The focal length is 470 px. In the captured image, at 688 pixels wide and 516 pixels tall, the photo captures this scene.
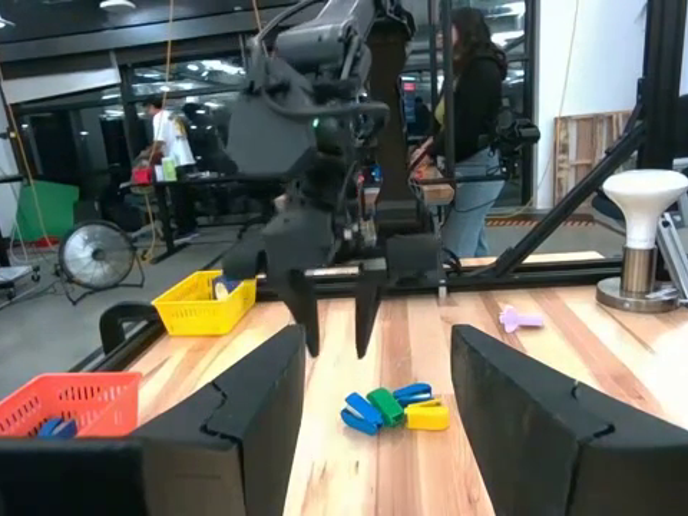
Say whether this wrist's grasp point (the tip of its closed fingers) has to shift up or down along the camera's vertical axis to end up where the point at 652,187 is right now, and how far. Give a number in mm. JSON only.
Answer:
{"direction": "up", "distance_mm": 108}

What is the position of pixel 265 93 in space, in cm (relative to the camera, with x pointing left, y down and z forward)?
(5.1, -10.7, 30.3)

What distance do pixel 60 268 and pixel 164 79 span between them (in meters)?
2.26

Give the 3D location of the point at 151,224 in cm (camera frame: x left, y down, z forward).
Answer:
(194.3, -33.9, 464.0)

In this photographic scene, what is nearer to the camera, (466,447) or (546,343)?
(466,447)

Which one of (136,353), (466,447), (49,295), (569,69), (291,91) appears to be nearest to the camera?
(291,91)

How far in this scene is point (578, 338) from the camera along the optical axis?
1.812 ft

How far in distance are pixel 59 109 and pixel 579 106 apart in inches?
201.91

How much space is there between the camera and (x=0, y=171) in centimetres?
365.3

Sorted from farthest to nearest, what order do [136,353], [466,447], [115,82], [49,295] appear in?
1. [115,82]
2. [49,295]
3. [136,353]
4. [466,447]

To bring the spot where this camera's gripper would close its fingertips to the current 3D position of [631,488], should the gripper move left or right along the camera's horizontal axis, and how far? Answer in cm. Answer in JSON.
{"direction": "right", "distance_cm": 2.3}

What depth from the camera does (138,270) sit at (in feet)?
13.22

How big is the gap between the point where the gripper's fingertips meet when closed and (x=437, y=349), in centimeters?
47.2

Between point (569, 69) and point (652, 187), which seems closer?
point (652, 187)

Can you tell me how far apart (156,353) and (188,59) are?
4.70m

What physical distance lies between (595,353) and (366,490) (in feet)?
1.06

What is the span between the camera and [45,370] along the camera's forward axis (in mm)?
2480

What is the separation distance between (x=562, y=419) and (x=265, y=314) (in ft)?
2.21

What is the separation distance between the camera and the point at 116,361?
0.57 metres

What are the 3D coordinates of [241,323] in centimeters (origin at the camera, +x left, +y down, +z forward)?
(15.4, 9.8, 69.3)

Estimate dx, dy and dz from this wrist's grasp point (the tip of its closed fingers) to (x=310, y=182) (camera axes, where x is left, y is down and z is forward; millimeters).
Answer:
(35, -78, 247)

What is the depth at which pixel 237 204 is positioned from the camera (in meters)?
4.58

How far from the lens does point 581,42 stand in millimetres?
4188

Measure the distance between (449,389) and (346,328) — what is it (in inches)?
8.04

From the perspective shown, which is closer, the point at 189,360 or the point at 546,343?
the point at 546,343

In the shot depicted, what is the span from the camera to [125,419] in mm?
415

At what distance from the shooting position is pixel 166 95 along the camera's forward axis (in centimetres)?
465.3
